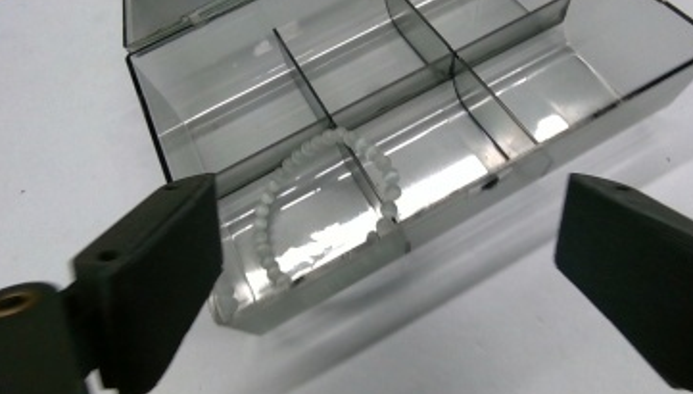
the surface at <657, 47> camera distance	5.9 inches
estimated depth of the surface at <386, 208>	6.7 inches
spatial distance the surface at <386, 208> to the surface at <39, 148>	7.2 inches
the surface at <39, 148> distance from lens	8.6 inches
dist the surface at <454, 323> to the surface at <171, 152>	4.8 inches
